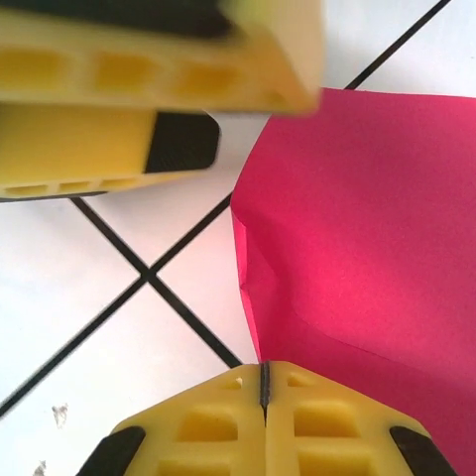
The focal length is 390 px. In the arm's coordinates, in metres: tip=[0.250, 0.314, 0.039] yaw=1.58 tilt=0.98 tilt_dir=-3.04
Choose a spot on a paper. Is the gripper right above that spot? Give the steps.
Paper: pixel (380, 207)
Spot straight below the gripper: (278, 401)
Gap right in the image ≈ 0.039 m
Gap up in the image ≈ 0.062 m
Image right, in the arm's axes = (cos(yaw), sin(yaw)) = (cos(1.58), sin(1.58)) = (-0.009, 1.000)
Image up, in the arm's axes = (-sin(yaw), cos(yaw)) = (-1.000, -0.009)
Move = gap right · image right + gap up · image up = 0.039 · (-0.009, 1.000) + 0.062 · (-1.000, -0.009) = (-0.062, 0.038) m
Goal = tip + move = (0.250, 0.314) + (-0.062, 0.038) = (0.188, 0.352) m
Length of the move = √((-0.062)² + 0.038²) = 0.073 m
Lined up (within 0.02 m)? 0.073 ≥ 0.02, so no
